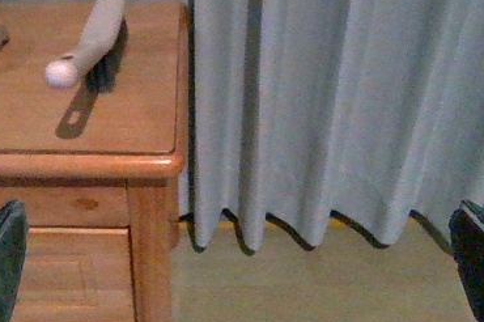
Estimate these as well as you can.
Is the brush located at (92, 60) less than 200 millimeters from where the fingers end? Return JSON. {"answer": false}
